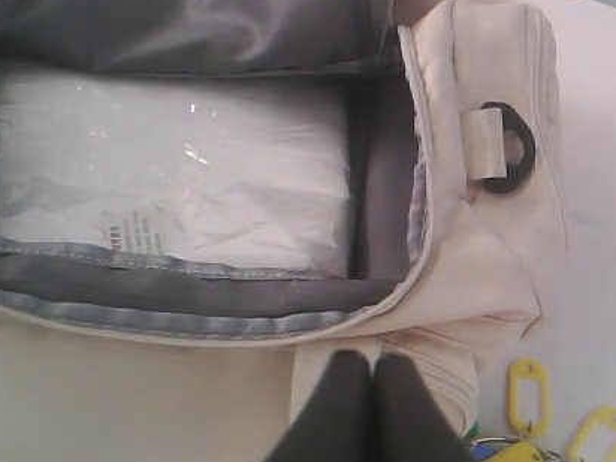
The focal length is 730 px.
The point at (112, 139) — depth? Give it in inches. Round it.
17 in
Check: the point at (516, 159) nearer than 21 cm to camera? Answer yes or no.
no
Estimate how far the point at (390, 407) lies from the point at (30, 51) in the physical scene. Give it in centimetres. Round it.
41 cm
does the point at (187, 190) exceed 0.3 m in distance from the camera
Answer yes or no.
yes
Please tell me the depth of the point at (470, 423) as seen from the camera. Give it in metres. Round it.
0.32 m
